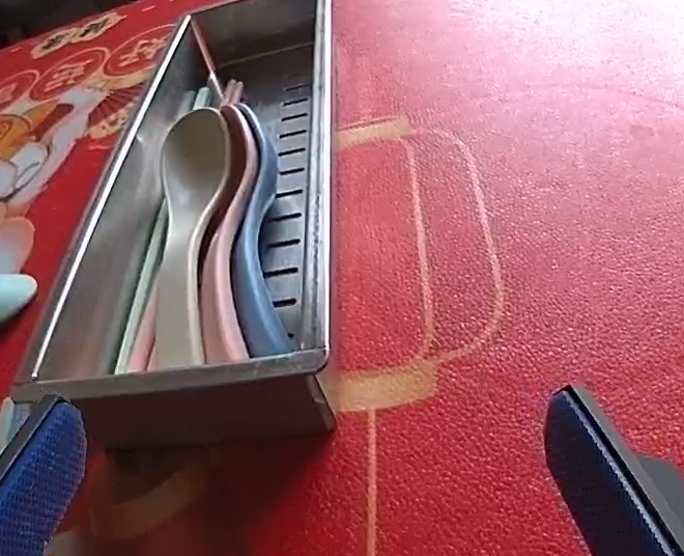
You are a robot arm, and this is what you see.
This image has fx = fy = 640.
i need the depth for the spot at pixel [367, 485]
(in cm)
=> About 17.2 centimeters.
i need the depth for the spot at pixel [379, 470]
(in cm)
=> About 17.5 centimeters.
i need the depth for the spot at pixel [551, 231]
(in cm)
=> About 22.1 centimeters.
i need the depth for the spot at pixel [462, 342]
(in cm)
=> About 19.8 centimeters.
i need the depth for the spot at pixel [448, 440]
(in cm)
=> About 17.6 centimeters.
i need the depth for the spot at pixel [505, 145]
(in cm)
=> About 26.3 centimeters.
